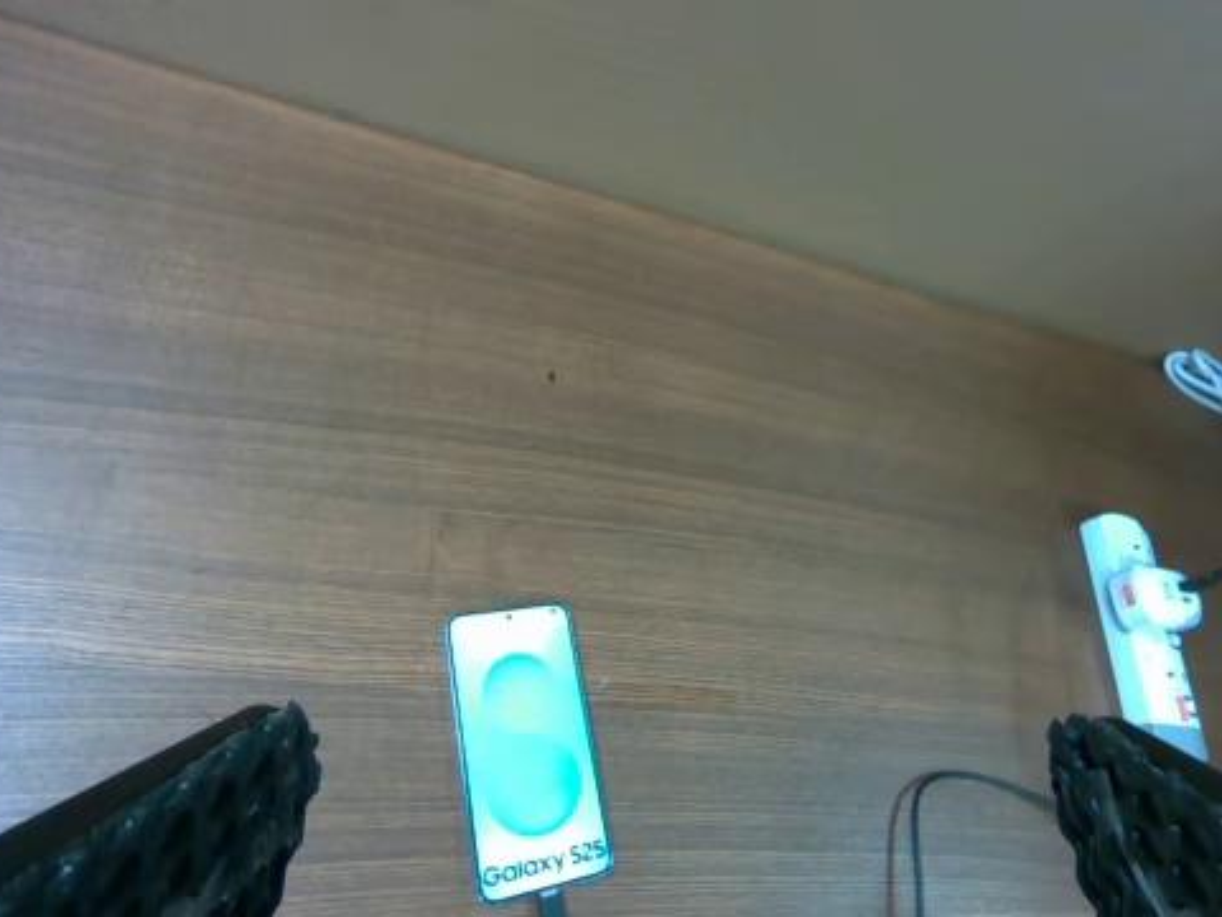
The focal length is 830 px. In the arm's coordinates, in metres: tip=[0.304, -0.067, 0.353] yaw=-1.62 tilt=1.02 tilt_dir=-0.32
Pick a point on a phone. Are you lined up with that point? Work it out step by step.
Phone: at (533, 793)
Where the gripper would land if it went straight down: (379, 873)
Gap right in the image ~ 0.068 m
Gap up in the image ~ 0.039 m
Image right, in the arm's axes = (cos(yaw), sin(yaw)) = (cos(-1.62), sin(-1.62)) = (-0.049, -0.999)
Image up, in the arm's axes = (-sin(yaw), cos(yaw)) = (0.999, -0.049)
Move = gap right * image right + gap up * image up = 0.068 * (-0.049, -0.999) + 0.039 * (0.999, -0.049) = (0.036, -0.070) m
Goal = tip + move = (0.304, -0.067) + (0.036, -0.070) = (0.340, -0.137) m
Distance to move = sqrt(0.036**2 + (-0.070)**2) = 0.079 m
Lined up (within 0.02 m)? 0.079 >= 0.02, so no
